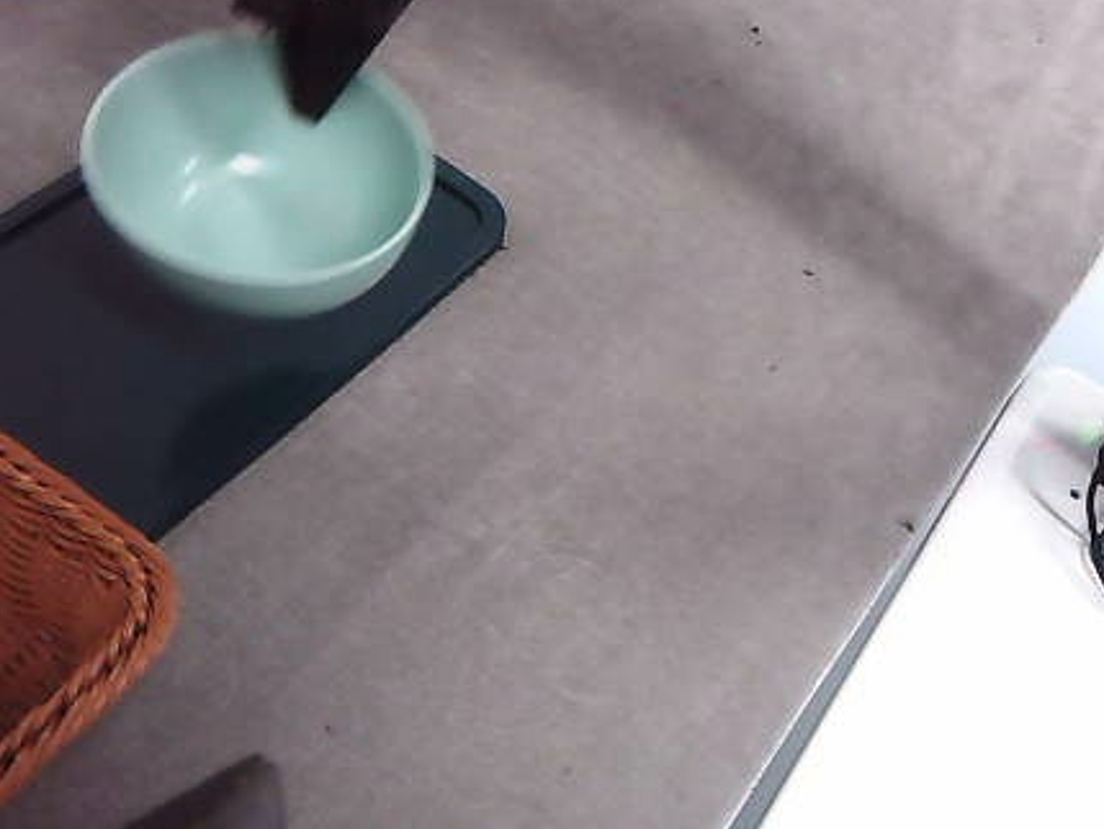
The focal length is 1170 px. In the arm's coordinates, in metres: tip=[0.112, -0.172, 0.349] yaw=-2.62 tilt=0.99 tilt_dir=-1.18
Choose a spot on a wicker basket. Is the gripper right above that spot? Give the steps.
Wicker basket: at (21, 601)
Spot straight below the gripper: below the picture
Offset right in the picture ≈ -0.199 m
Offset up in the picture ≈ 0.168 m
Picture right, in the arm's axes = (cos(yaw), sin(yaw)) = (cos(-2.62), sin(-2.62)) = (-0.867, -0.498)
Picture up, in the arm's axes = (-sin(yaw), cos(yaw)) = (0.498, -0.867)
Move = offset right × picture right + offset up × picture up = -0.199 × (-0.867, -0.498) + 0.168 × (0.498, -0.867) = (0.256, -0.047) m
New position = tip + move = (0.112, -0.172) + (0.256, -0.047) = (0.368, -0.219) m
Distance to move = √(0.256² + (-0.047)²) = 0.260 m
Lined up (within 0.02 m)? 0.260 ≥ 0.02, so no
